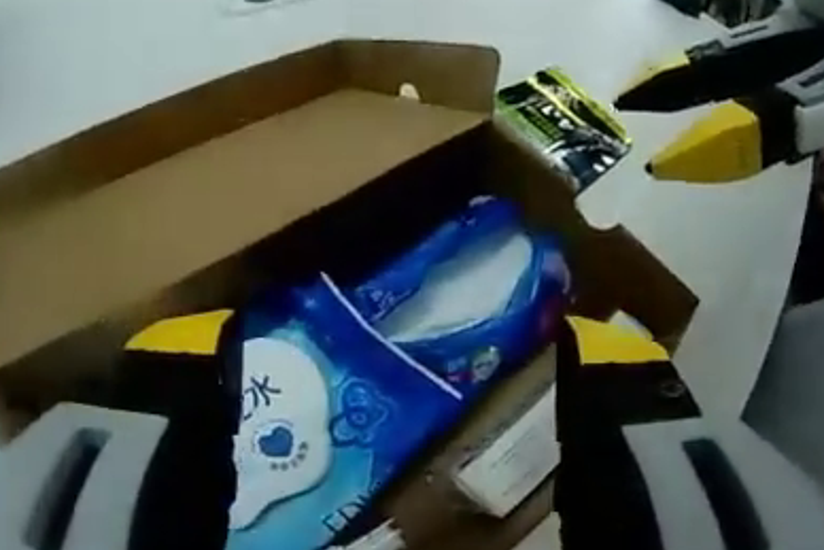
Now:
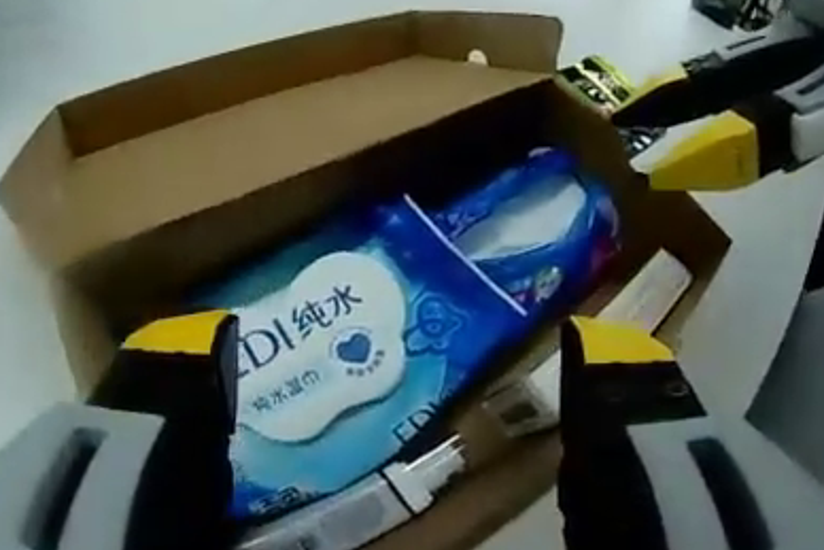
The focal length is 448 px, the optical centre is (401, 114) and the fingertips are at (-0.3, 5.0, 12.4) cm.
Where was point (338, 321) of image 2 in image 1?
[258, 414]
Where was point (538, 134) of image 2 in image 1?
[478, 182]
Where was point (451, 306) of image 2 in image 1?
[377, 394]
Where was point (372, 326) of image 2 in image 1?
[294, 418]
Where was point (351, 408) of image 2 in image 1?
[278, 501]
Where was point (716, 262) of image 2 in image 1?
[682, 326]
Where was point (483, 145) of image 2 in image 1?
[412, 203]
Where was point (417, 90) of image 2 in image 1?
[336, 143]
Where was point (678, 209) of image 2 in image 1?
[638, 265]
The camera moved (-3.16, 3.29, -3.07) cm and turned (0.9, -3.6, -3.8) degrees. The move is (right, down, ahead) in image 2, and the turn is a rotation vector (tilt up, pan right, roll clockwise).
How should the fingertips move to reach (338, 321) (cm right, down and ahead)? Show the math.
Match in image 1: (258, 414)
Lens distortion: too large to triangulate
Estimated depth ≈ 18.6 cm
Right of the camera ≈ -2.8 cm
Down from the camera ≈ 9.3 cm
From the fingertips = (right, down, depth) - fingertips = (-2.8, 9.3, 18.6) - (-0.3, 5.0, 12.4) = (-2.5, 4.3, 6.2) cm
Between the fingers? no
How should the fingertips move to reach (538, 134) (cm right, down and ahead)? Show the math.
Match in image 1: (478, 182)
Lens distortion: small
With the camera's turn undone = (478, 182) rotated by (-0.9, 3.6, 3.8) degrees = (503, 196)
Disparity in y = 196 - 134 = 62 px
Pixels from centre = 196 - 114 = 82 px
Depth = (focal length * move down - pixels from centre * move ahead) / disparity = (448 * 3.29 - 82 * (-3.07)) / 62 = (1473.92 - (-251.74)) / 62 = 1725.66 / 62 = 27.8 cm
Right of the camera ≈ 8.8 cm
Down from the camera ≈ 1.3 cm
From the fingertips = (right, down, depth) - fingertips = (8.8, 1.3, 27.8) - (-0.3, 5.0, 12.4) = (9.1, -3.7, 15.4) cm
Between the fingers? no
